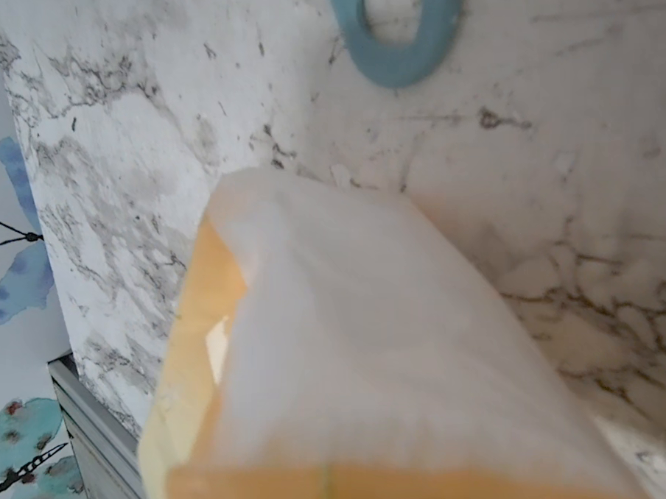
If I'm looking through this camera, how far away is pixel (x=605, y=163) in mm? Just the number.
95
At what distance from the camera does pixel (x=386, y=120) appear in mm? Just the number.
126
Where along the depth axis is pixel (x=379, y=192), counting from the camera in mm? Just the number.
128
